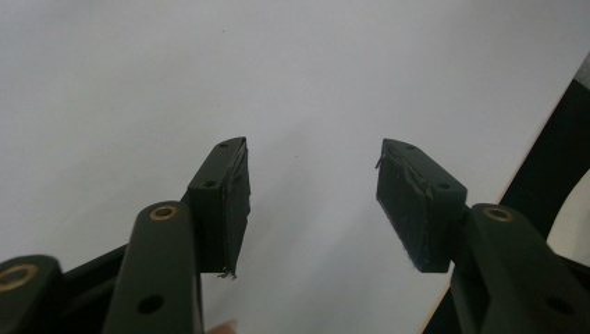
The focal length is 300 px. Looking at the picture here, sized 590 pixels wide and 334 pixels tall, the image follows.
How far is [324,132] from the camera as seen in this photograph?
167 millimetres

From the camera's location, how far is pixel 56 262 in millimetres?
61

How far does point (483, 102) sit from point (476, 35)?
5.4cm

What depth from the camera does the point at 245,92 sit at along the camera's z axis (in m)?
0.17

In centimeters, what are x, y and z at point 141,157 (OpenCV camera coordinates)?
(-7.4, -0.4, 14.4)

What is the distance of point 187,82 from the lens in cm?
16.1

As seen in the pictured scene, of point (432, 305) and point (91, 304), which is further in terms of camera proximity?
point (432, 305)

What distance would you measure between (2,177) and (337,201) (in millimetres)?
152

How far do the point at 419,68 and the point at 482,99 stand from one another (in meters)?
0.05

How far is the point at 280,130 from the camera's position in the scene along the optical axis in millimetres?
162

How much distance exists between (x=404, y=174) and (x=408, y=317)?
93mm

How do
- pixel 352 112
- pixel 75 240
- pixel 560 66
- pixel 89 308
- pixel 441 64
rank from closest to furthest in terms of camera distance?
pixel 89 308 → pixel 75 240 → pixel 352 112 → pixel 441 64 → pixel 560 66

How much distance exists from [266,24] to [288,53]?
24mm

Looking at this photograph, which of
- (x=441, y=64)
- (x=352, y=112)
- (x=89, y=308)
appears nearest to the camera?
(x=89, y=308)

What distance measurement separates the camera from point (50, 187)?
5.25 inches

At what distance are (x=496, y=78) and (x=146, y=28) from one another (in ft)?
0.73

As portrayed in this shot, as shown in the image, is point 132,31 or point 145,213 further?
point 132,31

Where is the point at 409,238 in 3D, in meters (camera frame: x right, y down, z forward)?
(0.033, 0.021, 0.088)

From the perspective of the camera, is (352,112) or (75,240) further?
(352,112)

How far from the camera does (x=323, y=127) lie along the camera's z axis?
0.17 metres

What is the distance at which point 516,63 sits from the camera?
0.21 meters

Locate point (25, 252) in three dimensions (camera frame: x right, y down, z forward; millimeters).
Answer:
(-112, 35, 124)

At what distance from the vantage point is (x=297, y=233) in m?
0.15
